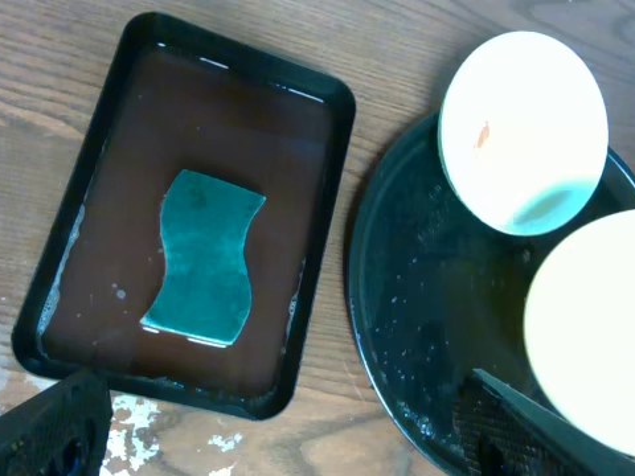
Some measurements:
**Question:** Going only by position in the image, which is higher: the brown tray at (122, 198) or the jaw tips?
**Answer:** the brown tray at (122, 198)

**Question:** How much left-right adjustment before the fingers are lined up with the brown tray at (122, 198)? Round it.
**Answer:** left by 12 centimetres

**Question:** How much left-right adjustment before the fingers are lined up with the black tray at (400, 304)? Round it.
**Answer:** right by 10 centimetres

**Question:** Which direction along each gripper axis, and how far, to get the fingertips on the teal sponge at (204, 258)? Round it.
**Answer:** left by 6 centimetres / down by 8 centimetres / forward by 21 centimetres

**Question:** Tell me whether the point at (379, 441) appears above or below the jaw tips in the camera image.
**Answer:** below

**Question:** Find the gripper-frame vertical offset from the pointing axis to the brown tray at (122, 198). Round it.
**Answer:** down by 4 centimetres

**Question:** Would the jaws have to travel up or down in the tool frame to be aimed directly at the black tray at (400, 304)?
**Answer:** down

